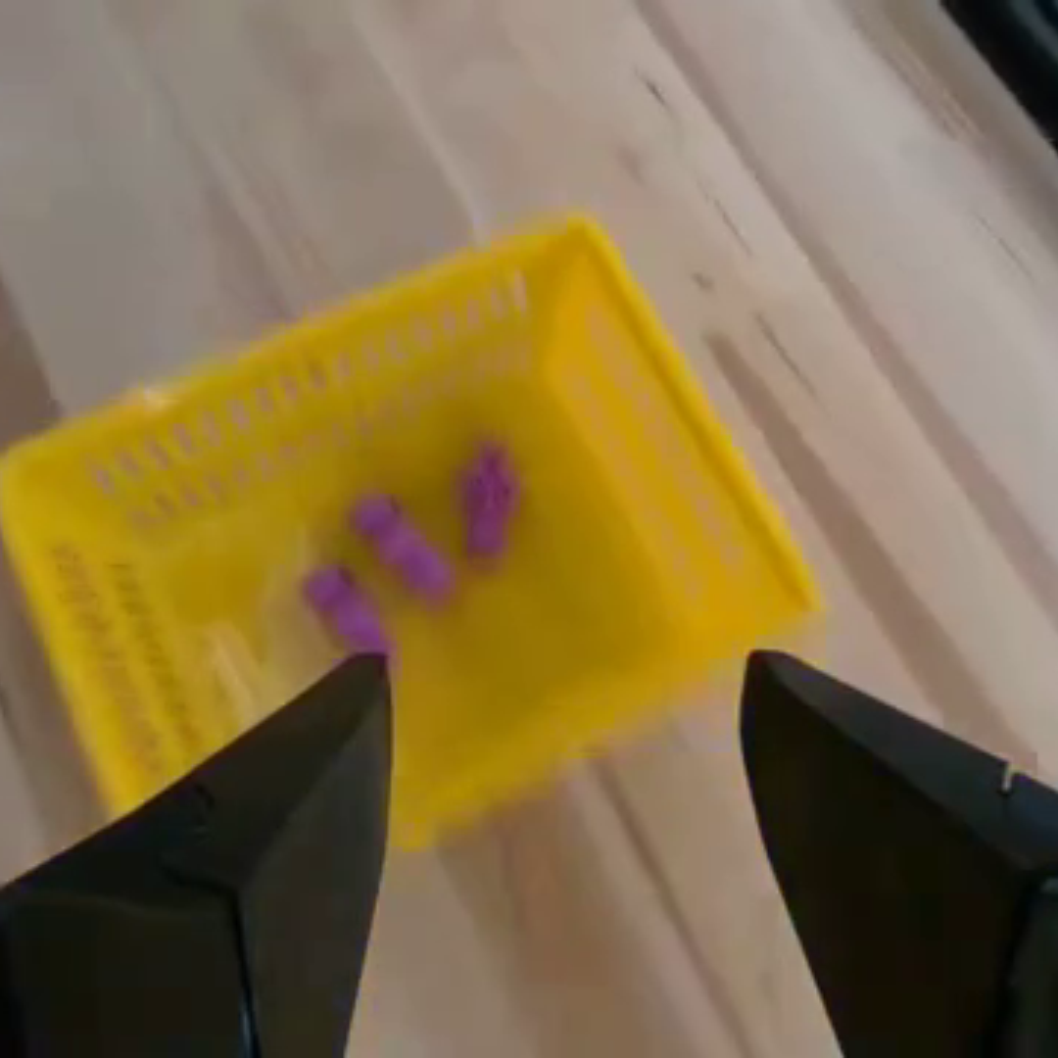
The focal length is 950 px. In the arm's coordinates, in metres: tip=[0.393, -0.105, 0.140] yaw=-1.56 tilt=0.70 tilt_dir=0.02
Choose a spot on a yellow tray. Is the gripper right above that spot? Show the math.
Yellow tray: at (562, 633)
Going straight down, the gripper lands at: (540, 774)
Offset right in the picture ≈ 0.007 m
Offset up in the picture ≈ 0.040 m
Picture right, in the arm's axes = (cos(yaw), sin(yaw)) = (cos(-1.56), sin(-1.56)) = (0.011, -1.000)
Picture up, in the arm's axes = (-sin(yaw), cos(yaw)) = (1.000, 0.011)
Move = offset right × picture right + offset up × picture up = 0.007 × (0.011, -1.000) + 0.040 × (1.000, 0.011) = (0.040, -0.007) m
New position = tip + move = (0.393, -0.105) + (0.040, -0.007) = (0.433, -0.112) m
Distance to move = √(0.040² + (-0.007)²) = 0.041 m
Lined up (within 0.02 m)? 0.041 ≥ 0.02, so no
